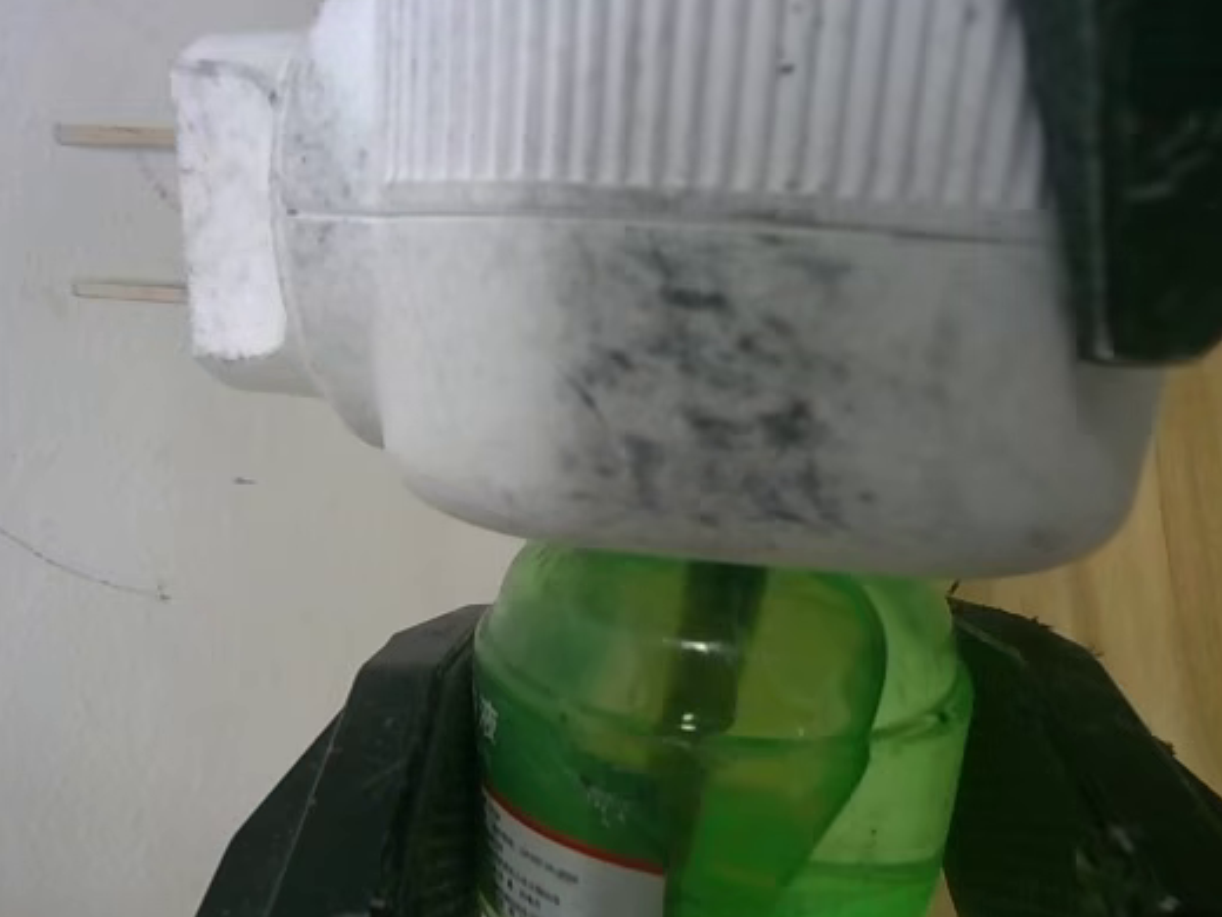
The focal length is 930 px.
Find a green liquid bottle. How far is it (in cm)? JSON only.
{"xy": [706, 798], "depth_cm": 6.5}
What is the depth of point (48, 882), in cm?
16.5
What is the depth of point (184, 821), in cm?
18.3
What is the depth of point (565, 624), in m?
0.07
